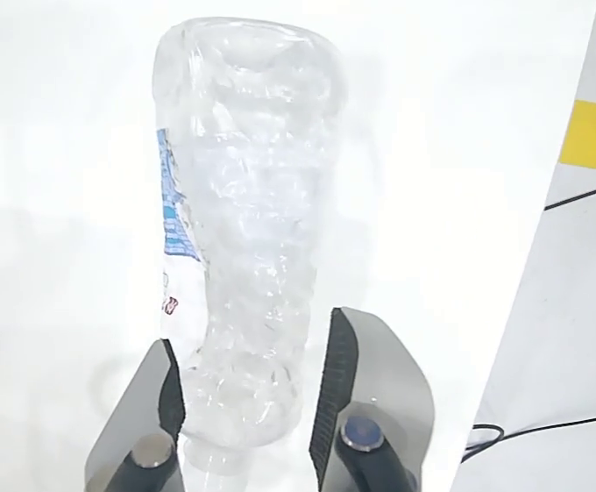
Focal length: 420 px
Between the spot at pixel column 349, row 248 and the spot at pixel column 464, row 481, which is further from where the shot was taken?
Answer: The spot at pixel column 464, row 481
depth of the spot at pixel column 470, row 394
(in cm)
Answer: About 19.9 cm
From where this photo was taken, how far away is the spot at pixel column 135, row 343 in cm?
Answer: About 20.1 cm
What's the spatial distance between the spot at pixel column 135, row 343 and the spot at pixel column 482, row 30 in cm?
Answer: About 20.1 cm
How far is the spot at pixel column 482, row 30 from where the picture was taken in cm?
Answer: About 17.7 cm
The spot at pixel column 473, row 341 is how far from the camera in cm?
Answer: About 19.5 cm
